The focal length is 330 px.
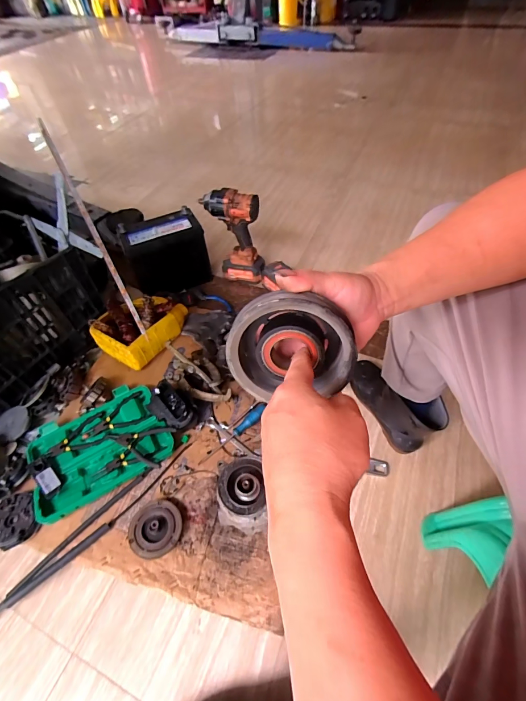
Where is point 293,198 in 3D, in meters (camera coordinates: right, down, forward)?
(0.135, -0.672, 1.464)

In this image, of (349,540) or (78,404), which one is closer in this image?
(349,540)

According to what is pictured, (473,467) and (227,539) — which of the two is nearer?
(227,539)

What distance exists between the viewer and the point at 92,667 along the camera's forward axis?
54.6 centimetres

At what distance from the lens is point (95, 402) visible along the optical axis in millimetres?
818

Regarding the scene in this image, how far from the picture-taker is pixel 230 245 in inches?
46.44

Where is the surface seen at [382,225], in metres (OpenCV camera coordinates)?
(0.482, -0.500, 1.327)

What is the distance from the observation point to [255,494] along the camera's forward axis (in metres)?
0.554

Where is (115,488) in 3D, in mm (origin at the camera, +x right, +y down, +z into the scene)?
(-320, 299, 697)

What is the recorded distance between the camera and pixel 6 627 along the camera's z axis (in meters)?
0.583

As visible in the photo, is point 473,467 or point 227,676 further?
point 473,467

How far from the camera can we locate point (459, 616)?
0.553 m

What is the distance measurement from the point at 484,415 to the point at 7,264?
43.25 inches

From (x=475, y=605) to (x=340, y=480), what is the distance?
0.632 metres

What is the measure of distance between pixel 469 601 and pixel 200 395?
0.658 meters

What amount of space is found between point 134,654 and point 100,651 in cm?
6.3

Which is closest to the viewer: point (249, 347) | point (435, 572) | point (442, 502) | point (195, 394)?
point (249, 347)

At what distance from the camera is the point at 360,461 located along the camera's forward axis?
0.632 ft

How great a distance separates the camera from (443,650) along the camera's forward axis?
0.515 meters

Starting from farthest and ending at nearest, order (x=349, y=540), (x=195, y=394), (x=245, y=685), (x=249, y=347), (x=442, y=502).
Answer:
(x=195, y=394) > (x=442, y=502) > (x=245, y=685) > (x=249, y=347) > (x=349, y=540)

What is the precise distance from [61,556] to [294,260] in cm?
104.4

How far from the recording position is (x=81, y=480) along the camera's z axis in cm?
71.2

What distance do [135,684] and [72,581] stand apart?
0.211m
